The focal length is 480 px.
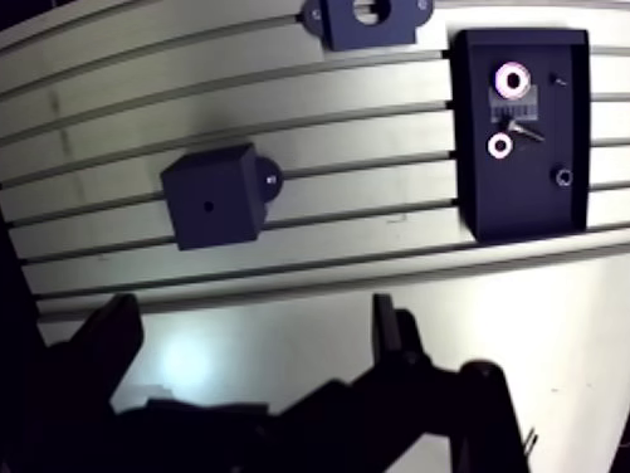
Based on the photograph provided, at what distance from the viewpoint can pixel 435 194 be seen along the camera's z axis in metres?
0.473

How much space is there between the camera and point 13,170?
47.8 cm

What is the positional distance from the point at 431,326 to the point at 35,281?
485mm

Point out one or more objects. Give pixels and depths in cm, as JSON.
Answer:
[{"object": "shallow dark tray", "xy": [527, 208], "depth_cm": 46.7}]

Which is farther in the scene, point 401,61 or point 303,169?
point 303,169

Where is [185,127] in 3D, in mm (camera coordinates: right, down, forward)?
(-128, -108, 458)

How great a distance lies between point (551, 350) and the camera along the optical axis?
20.96 inches

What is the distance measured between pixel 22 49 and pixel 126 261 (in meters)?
0.270

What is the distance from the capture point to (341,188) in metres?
0.475

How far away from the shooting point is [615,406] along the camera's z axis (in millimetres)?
564

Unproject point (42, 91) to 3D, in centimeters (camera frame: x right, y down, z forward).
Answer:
(-29.6, -15.8, 44.4)

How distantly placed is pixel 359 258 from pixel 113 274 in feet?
0.918

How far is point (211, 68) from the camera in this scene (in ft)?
1.423

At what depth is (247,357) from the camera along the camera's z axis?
0.546 m

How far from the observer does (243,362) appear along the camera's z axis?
0.548m

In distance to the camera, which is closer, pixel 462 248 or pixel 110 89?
pixel 110 89

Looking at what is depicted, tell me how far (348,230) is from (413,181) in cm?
8.2

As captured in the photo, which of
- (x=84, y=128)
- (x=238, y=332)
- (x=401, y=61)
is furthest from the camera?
(x=238, y=332)
